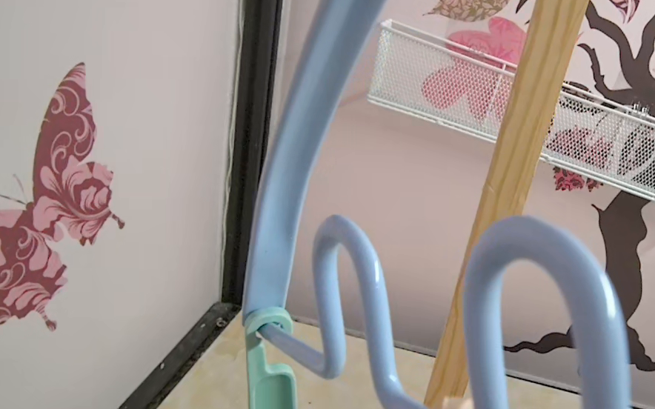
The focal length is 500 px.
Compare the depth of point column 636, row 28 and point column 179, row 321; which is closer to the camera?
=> Point column 636, row 28
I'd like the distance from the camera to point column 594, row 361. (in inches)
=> 2.5 in
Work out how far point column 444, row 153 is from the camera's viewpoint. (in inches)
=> 24.8 in
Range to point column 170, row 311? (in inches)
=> 24.6 in
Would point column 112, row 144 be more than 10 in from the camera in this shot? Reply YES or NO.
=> YES
